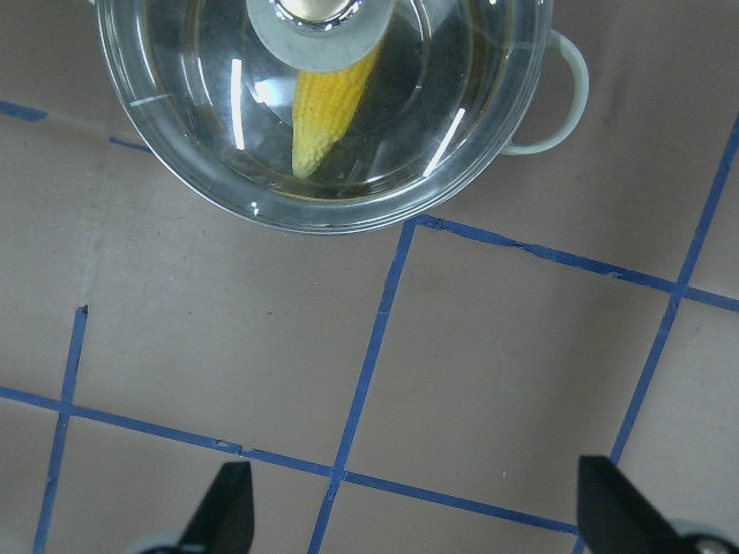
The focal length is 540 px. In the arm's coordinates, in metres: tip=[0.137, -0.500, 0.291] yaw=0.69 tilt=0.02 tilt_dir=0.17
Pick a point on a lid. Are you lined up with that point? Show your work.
Lid: pixel (208, 128)
Where the gripper would land: (381, 303)
Error right in the image ≈ -0.108 m
Error up in the image ≈ 0.132 m
Image right, in the arm's axes = (cos(yaw), sin(yaw)) = (cos(0.69), sin(0.69)) = (0.771, 0.637)
Image up, in the arm's axes = (-sin(yaw), cos(yaw)) = (-0.637, 0.771)
Move = error right · image right + error up · image up = -0.108 · (0.771, 0.637) + 0.132 · (-0.637, 0.771) = (-0.167, 0.033) m
Goal = tip + move = (0.137, -0.500) + (-0.167, 0.033) = (-0.030, -0.467) m
Length of the move = √((-0.167)² + 0.033²) = 0.170 m
Lined up (within 0.02 m)? 0.170 ≥ 0.02, so no
